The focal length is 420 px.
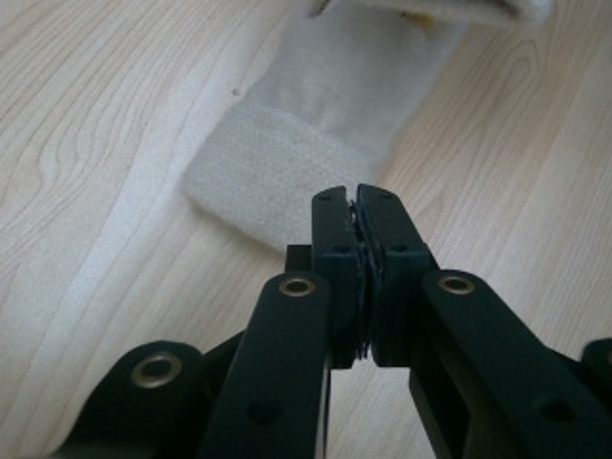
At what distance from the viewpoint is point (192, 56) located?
0.692 ft

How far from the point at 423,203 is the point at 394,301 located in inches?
4.99

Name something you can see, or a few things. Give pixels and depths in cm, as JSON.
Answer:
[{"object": "cuff", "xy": [266, 176], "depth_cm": 17.4}]

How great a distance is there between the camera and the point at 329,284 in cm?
7.9

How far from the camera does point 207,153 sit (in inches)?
7.15

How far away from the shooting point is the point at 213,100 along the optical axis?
0.205 meters

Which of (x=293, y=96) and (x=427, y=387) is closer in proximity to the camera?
(x=427, y=387)

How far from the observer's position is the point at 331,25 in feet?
0.623

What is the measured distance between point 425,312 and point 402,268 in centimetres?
1.2

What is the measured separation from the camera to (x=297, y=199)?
0.569ft

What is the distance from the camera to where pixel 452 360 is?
0.063 metres

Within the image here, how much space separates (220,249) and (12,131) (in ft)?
0.357

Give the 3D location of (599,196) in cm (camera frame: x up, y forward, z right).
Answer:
(1.8, 21.3, 15.7)

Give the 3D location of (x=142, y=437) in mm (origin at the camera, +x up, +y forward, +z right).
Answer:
(-25, 50, -20)

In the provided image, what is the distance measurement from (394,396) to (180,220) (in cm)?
12.1

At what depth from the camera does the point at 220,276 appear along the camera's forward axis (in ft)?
0.598

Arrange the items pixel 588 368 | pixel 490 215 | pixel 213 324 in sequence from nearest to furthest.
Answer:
pixel 588 368
pixel 213 324
pixel 490 215

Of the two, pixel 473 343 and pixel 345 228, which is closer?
pixel 473 343
